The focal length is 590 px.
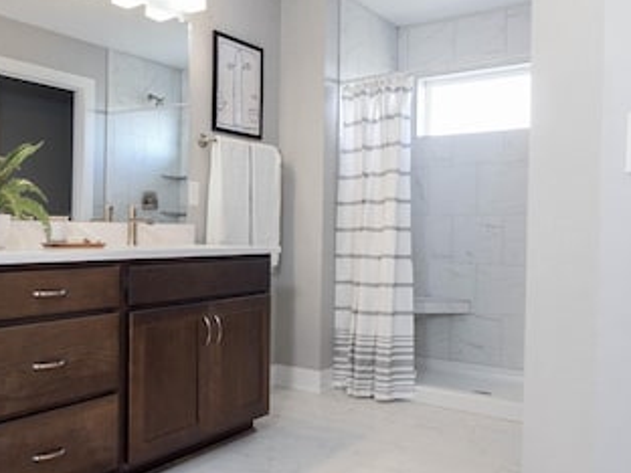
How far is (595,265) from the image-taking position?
133cm

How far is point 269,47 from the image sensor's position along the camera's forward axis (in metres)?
3.52

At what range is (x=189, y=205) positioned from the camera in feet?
9.86

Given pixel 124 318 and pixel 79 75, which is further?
pixel 79 75

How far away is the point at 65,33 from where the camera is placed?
2.35m

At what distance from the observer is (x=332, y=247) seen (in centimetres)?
363

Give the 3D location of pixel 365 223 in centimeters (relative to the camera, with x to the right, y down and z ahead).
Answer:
(26, -8, 351)

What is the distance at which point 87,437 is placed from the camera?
5.91 feet

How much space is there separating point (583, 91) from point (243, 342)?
164 cm

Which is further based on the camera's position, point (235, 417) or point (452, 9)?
point (452, 9)

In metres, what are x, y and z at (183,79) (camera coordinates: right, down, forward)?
(-0.68, -0.79, 2.92)

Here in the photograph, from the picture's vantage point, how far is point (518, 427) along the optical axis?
307cm

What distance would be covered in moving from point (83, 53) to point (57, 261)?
1142mm

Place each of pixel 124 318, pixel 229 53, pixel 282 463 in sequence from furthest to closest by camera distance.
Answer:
pixel 229 53
pixel 282 463
pixel 124 318

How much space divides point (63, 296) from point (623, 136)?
4.91ft

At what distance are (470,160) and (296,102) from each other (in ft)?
4.17

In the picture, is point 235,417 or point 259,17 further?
point 259,17

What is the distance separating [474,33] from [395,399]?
7.93 feet

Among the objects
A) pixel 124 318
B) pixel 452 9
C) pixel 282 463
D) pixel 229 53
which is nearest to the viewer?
pixel 124 318

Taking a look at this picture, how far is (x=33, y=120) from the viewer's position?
224 centimetres

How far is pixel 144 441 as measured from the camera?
79.3 inches

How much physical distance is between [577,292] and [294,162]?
2.39m

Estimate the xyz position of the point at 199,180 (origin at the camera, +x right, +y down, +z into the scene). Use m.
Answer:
(-0.62, -0.29, 3.03)
